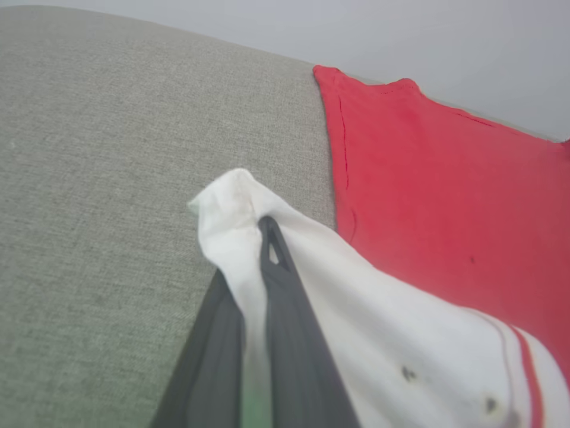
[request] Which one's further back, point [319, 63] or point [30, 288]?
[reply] point [319, 63]
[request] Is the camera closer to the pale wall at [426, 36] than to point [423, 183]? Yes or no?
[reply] no
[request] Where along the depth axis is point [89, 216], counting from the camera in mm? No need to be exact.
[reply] 135 millimetres
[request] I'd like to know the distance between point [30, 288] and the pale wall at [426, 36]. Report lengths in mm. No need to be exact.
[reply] 578 millimetres
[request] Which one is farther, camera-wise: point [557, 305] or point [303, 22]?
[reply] point [303, 22]
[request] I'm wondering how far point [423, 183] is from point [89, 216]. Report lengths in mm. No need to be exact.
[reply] 209 millimetres
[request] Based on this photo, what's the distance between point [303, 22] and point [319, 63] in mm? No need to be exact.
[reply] 71 millimetres
